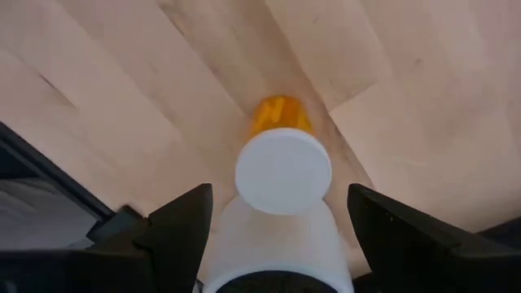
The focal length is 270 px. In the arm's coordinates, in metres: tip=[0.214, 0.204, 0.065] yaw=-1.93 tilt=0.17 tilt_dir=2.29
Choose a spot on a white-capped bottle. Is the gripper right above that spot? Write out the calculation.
White-capped bottle: at (283, 169)
Where the gripper would land: (284, 182)
Gap right in the image: about 0.000 m
Gap up in the image: about 0.006 m
Image right, in the arm's axes = (cos(yaw), sin(yaw)) = (cos(-1.93), sin(-1.93)) = (-0.352, -0.936)
Image up, in the arm's axes = (-sin(yaw), cos(yaw)) = (0.936, -0.352)
Move = gap right * image right + gap up * image up = 0.000 * (-0.352, -0.936) + 0.006 * (0.936, -0.352) = (0.006, -0.002) m
New position = tip + move = (0.214, 0.204) + (0.006, -0.002) = (0.220, 0.202) m
Length of the move = sqrt(0.006^2 + (-0.002)^2) = 0.006 m
Lined up (within 0.02 m)? 0.006 < 0.02, so yes
